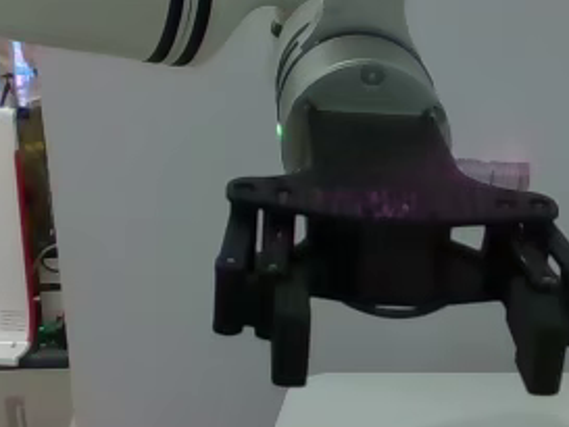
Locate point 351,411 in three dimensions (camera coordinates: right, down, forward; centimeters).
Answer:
(3.9, 11.7, 74.5)

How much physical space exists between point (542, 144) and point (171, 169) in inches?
9.44

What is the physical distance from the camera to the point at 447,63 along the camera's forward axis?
30.43 inches

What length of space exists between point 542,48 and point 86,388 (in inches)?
15.15

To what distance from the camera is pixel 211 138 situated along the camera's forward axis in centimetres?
81.8

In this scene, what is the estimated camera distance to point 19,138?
2217mm

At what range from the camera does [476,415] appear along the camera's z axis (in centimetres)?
73.1

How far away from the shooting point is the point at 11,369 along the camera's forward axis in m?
2.10

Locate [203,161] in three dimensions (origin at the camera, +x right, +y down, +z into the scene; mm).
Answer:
(-52, -34, 823)

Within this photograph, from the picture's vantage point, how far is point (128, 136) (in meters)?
0.83

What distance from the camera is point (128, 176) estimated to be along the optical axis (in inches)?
32.93

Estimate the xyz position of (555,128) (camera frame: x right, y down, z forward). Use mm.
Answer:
(167, -53, 769)

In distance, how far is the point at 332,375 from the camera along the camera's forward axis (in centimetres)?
79.9

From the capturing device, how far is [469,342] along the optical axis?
32.09 inches

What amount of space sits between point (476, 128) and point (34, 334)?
1.48 meters
